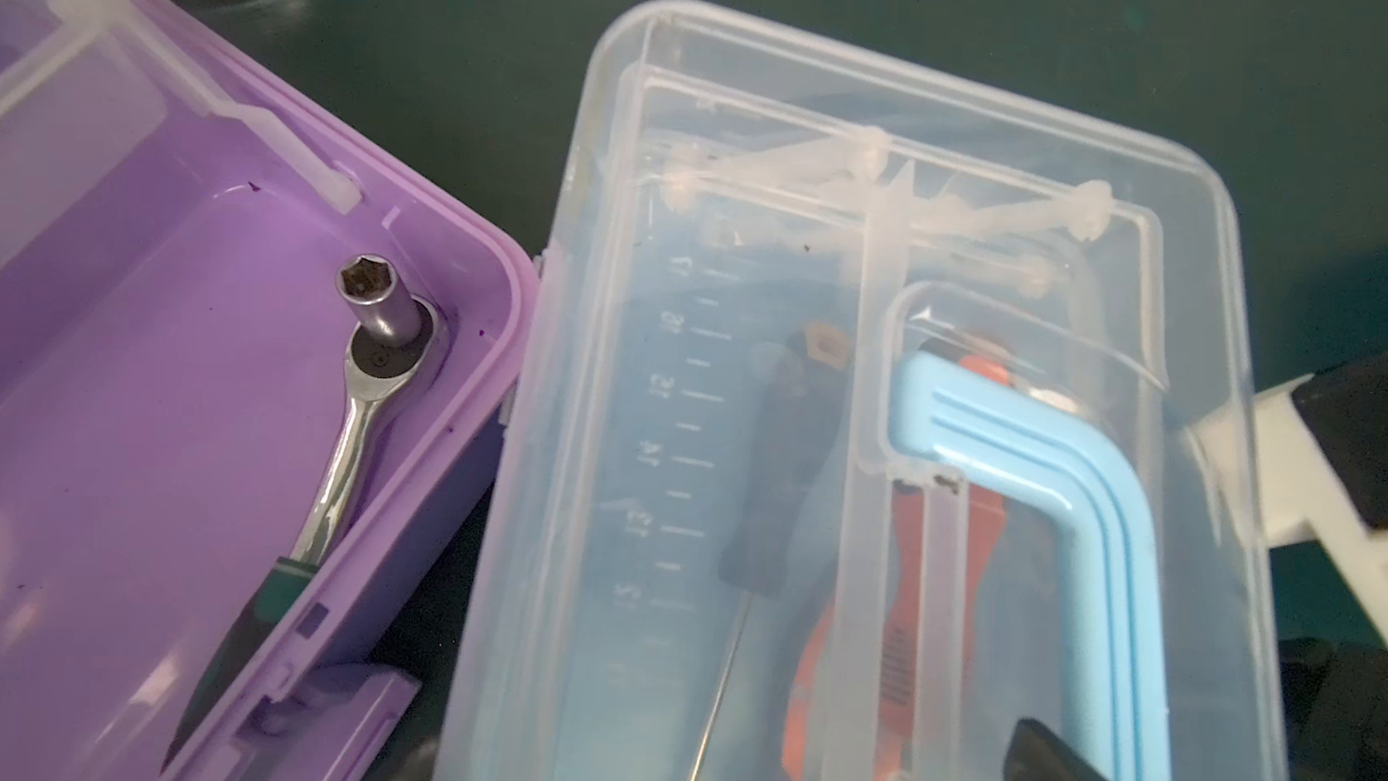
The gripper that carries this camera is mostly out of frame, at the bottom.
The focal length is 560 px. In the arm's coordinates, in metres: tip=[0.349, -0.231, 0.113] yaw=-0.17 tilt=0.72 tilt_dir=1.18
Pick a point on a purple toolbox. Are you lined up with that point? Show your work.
Purple toolbox: pixel (161, 201)
Where the gripper would land if lowered straight down: (678, 677)
Gap right in the picture ≈ -0.181 m
Gap up in the picture ≈ 0.150 m
Picture right, in the arm's axes = (cos(yaw), sin(yaw)) = (cos(-0.17), sin(-0.17)) = (0.986, -0.169)
Picture up, in the arm's axes = (-sin(yaw), cos(yaw)) = (0.169, 0.986)
Move = gap right × picture right + gap up × picture up = -0.181 × (0.986, -0.169) + 0.150 × (0.169, 0.986) = (-0.153, 0.178) m
Goal = tip + move = (0.349, -0.231) + (-0.153, 0.178) = (0.196, -0.053) m
Length of the move = √((-0.153)² + 0.178²) = 0.235 m
Lined up (within 0.02 m)? 0.235 ≥ 0.02, so no
